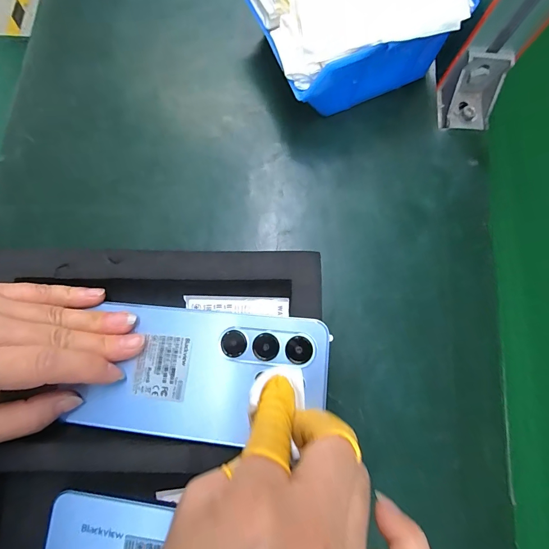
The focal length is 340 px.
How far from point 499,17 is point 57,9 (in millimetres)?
360

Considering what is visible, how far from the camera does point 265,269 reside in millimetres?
221

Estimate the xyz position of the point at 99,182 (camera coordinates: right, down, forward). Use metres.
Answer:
(-0.138, -0.073, 0.265)

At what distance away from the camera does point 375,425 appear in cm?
23.0

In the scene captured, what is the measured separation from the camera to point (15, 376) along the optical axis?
0.555 feet

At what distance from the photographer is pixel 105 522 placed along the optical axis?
19.8cm

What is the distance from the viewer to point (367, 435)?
228mm

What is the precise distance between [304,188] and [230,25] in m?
0.173

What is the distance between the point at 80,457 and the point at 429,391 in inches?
8.92

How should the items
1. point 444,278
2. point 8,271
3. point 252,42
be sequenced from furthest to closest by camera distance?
point 252,42 > point 444,278 > point 8,271

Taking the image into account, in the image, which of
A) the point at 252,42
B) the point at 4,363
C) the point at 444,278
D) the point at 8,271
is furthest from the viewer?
the point at 252,42

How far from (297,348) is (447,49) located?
0.833ft

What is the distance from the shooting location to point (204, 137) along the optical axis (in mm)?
277

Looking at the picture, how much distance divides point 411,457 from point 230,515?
157mm

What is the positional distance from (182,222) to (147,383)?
0.120 m

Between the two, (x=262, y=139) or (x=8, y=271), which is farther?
(x=262, y=139)

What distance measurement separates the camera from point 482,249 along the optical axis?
0.257 meters

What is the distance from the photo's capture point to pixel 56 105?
28.0 centimetres

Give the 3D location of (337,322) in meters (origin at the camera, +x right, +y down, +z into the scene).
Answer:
(0.046, 0.035, 0.246)

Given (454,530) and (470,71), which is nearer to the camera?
(454,530)

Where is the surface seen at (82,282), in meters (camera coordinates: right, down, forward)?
(-0.126, 0.005, 0.220)

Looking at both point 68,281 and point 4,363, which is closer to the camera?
point 4,363

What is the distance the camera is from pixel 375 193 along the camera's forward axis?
0.868 ft
